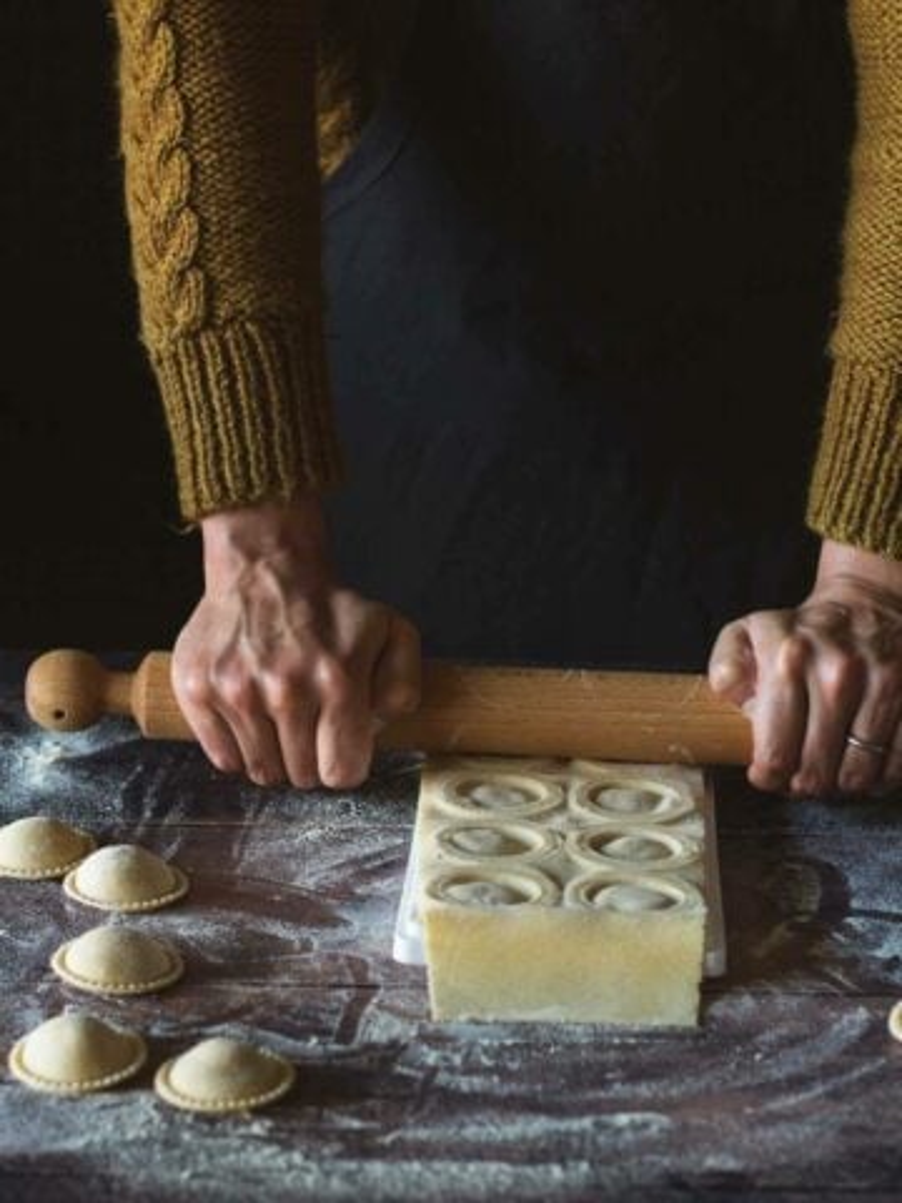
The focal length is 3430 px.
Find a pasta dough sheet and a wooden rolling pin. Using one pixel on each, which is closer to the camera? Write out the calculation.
Pasta dough sheet: pixel (562, 890), depth ≈ 157.6 cm
Wooden rolling pin: pixel (452, 710), depth ≈ 174.2 cm
Comparison: 157.6 < 174.2
Closer: pasta dough sheet
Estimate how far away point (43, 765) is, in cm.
182.4
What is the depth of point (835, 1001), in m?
1.566
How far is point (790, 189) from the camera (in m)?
1.958
